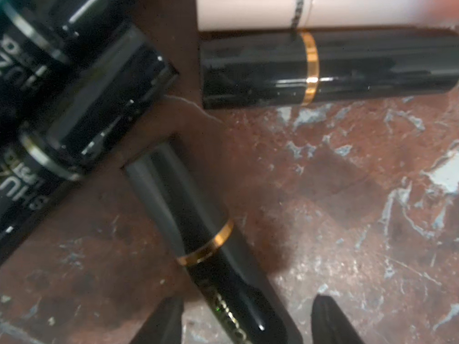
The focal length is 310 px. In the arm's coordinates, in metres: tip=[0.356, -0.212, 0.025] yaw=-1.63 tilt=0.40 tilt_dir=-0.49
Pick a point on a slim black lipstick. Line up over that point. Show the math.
Slim black lipstick: at (212, 256)
Where the gripper would land: (246, 312)
Gap right in the image ≈ -0.011 m
Gap up in the image ≈ 0.020 m
Image right, in the arm's axes = (cos(yaw), sin(yaw)) = (cos(-1.63), sin(-1.63)) = (-0.059, -0.998)
Image up, in the arm's axes = (-sin(yaw), cos(yaw)) = (0.998, -0.059)
Move = gap right × image right + gap up × image up = -0.011 × (-0.059, -0.998) + 0.020 × (0.998, -0.059) = (0.021, 0.010) m
Target = tip + move = (0.356, -0.212) + (0.021, 0.010) = (0.377, -0.202) m
Distance to move = √(0.021² + 0.010²) = 0.023 m
Lined up before moving (within 0.02 m)? 0.023 ≥ 0.02, so no
